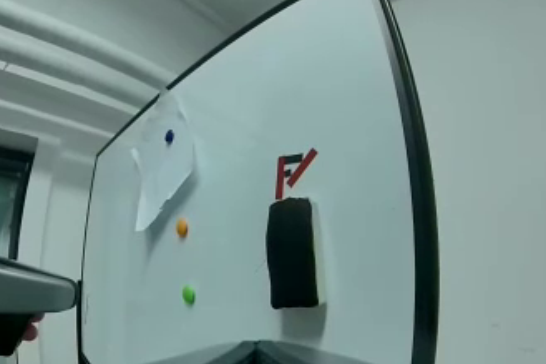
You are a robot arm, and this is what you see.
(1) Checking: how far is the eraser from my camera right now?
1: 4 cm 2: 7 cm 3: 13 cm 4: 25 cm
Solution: 4
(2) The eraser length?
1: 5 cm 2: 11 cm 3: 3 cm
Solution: 2
